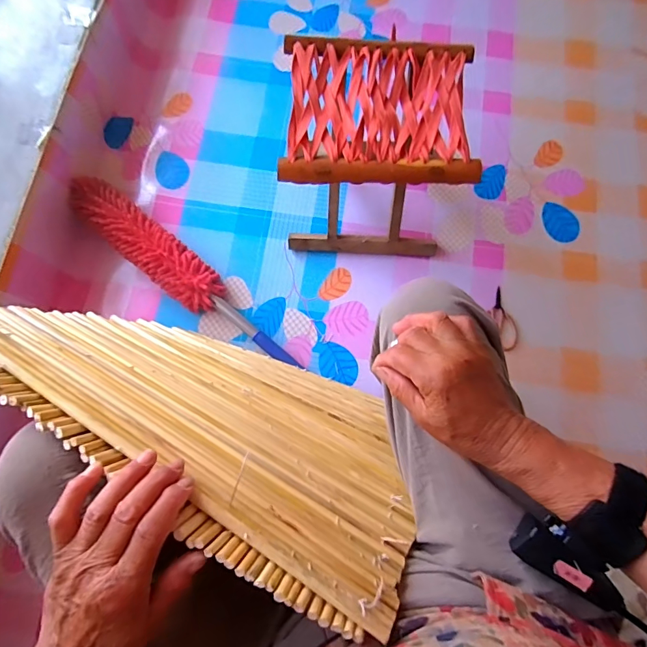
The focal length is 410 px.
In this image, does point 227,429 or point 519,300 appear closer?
point 227,429

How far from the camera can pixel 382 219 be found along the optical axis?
0.810m

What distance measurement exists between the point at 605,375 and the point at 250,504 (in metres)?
0.697

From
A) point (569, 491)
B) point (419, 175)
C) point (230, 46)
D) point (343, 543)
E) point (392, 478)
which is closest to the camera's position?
point (569, 491)

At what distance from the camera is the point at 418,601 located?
0.309 m

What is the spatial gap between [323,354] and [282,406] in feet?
0.797

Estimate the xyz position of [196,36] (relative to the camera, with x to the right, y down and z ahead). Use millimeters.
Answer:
(-275, -620, 882)

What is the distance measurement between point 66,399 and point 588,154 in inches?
38.16

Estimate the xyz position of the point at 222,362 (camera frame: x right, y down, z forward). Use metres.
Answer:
(-0.143, 0.056, 0.578)

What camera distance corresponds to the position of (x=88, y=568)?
26.0 cm

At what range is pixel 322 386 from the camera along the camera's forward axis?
2.087ft

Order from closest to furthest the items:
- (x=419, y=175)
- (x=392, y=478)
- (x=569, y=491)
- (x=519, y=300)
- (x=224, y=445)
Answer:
1. (x=569, y=491)
2. (x=224, y=445)
3. (x=392, y=478)
4. (x=419, y=175)
5. (x=519, y=300)

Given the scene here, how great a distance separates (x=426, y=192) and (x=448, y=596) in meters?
0.708

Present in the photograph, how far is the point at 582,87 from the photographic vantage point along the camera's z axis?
0.873 meters

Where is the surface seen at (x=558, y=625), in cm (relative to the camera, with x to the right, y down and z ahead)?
(16.3, 21.0, 28.4)

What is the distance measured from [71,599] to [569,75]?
1.176m

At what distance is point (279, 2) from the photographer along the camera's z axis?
90.2 centimetres

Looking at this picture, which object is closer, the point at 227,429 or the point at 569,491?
the point at 569,491

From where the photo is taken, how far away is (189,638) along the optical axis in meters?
0.320

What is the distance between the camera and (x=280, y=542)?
29.5cm

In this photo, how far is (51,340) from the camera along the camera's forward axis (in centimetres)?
40.3

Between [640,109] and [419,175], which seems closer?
[419,175]

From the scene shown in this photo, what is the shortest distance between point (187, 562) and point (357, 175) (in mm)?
489
